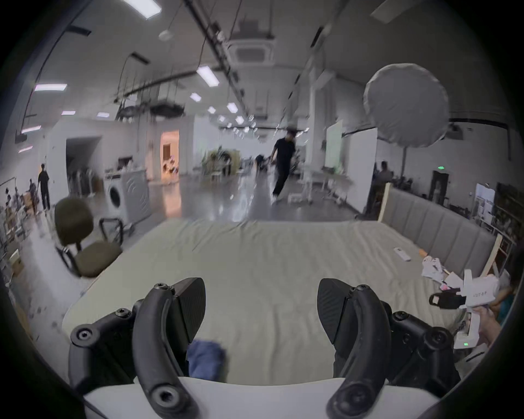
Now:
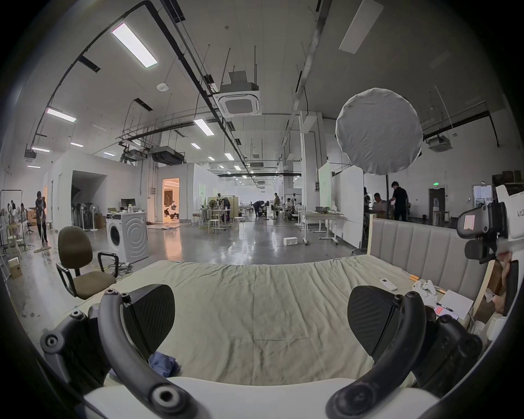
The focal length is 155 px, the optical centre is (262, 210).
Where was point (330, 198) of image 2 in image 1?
[338, 159]
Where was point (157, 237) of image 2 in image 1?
[156, 194]
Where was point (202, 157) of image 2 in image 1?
[202, 109]
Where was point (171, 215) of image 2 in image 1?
[170, 170]
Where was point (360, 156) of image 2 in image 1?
[384, 123]
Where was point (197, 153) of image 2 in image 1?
[198, 105]
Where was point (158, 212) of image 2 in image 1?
[157, 167]
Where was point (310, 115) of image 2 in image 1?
[325, 73]
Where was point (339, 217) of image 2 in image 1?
[345, 179]
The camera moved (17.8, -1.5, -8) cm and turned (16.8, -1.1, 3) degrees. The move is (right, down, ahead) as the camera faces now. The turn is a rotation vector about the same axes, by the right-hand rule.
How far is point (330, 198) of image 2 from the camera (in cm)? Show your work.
Match in image 1: (338, 159)
Lens distortion: too large to triangulate
Estimated depth ≈ 399.5 cm
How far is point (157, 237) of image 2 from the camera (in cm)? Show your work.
Match in image 1: (156, 194)
Lens distortion: too large to triangulate
Estimated depth ≈ 410.6 cm
